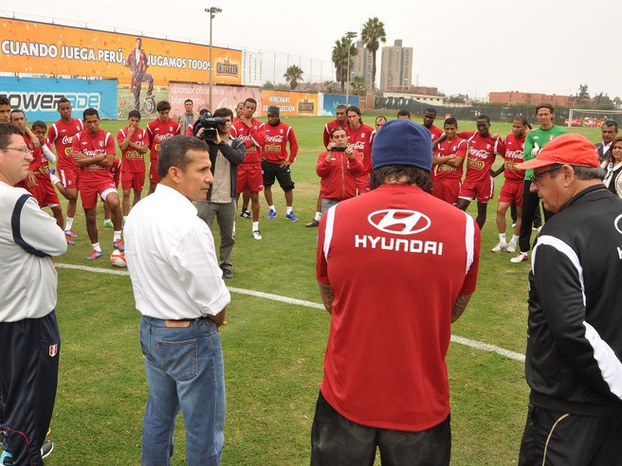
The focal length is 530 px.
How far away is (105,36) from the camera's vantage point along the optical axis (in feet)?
146

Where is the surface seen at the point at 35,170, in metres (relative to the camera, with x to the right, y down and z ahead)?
(-4.68, -1.07, 8.82)

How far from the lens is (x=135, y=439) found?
3931 millimetres

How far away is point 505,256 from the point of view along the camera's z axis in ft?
31.5

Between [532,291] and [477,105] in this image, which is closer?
[532,291]

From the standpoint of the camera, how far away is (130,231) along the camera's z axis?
9.52ft

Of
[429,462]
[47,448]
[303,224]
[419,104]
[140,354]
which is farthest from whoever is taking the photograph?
[419,104]

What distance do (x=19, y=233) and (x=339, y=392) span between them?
2.13 meters

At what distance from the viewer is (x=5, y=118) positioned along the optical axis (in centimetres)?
700

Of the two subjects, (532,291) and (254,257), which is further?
(254,257)

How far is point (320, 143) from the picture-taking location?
29552mm

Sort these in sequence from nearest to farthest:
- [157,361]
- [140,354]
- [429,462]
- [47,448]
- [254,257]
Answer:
[429,462]
[157,361]
[47,448]
[140,354]
[254,257]

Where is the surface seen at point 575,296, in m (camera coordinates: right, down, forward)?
(1.14, 0.28, 2.36)

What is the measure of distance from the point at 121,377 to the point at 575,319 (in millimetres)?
3875

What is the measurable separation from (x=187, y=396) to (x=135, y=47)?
4964 centimetres

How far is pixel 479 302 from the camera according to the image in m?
7.06

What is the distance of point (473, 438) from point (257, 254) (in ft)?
18.3

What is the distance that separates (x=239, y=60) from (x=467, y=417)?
194 feet

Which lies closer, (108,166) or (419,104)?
(108,166)

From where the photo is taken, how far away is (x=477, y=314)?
21.7 ft

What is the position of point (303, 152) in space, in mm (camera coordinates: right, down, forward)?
(-347, -3842, 25235)

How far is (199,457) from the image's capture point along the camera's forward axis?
2937mm

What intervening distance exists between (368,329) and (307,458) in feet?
6.59
